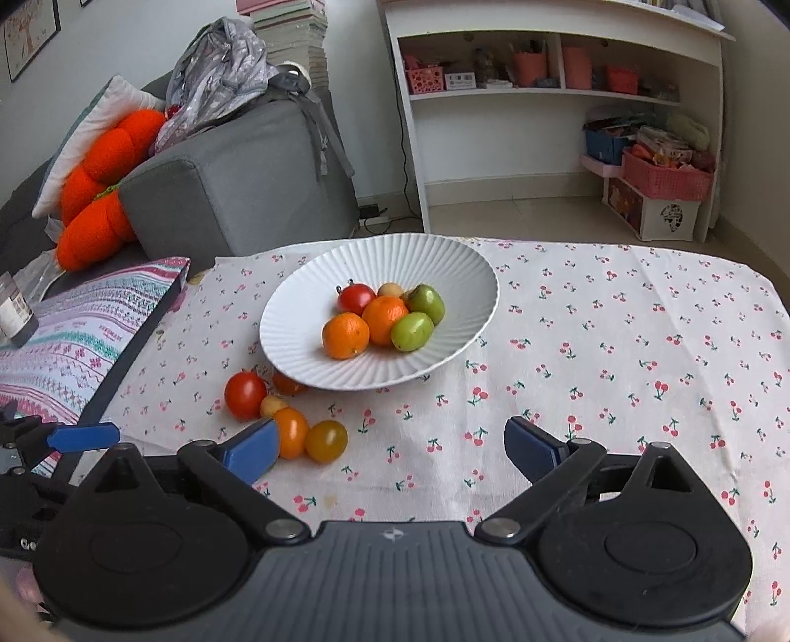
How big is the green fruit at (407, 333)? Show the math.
Real size ≈ 3.4 cm
Edge pixels: (392, 341), (432, 322)
Size in the image = √((432 - 392)² + (341 - 322)²) = 44 px
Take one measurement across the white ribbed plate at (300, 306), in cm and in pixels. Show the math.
Real size ≈ 20.8 cm
Edge pixels: (260, 344), (496, 279)
Size in the image = √((496 - 260)² + (344 - 279)²) = 245 px
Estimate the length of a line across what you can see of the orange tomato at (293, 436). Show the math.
Real size ≈ 3.7 cm
Edge pixels: (288, 407), (297, 457)
Size in the image = √((297 - 288)² + (457 - 407)²) = 51 px
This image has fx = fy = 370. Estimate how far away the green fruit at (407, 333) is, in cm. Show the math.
Distance from the camera = focal length × real size / size in the image = 370 × 3.4 / 44 = 28.6 cm
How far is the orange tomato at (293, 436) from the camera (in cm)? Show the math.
Distance from the camera = focal length × real size / size in the image = 370 × 3.7 / 51 = 26.8 cm
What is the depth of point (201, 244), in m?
0.503
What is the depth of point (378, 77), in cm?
99.7
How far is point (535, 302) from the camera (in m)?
0.340
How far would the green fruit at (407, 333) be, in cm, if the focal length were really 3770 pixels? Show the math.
Distance from the camera = focal length × real size / size in the image = 3770 × 3.4 / 44 = 291.3 cm
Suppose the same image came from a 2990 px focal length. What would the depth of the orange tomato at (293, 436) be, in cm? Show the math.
Distance from the camera = focal length × real size / size in the image = 2990 × 3.7 / 51 = 216.9 cm
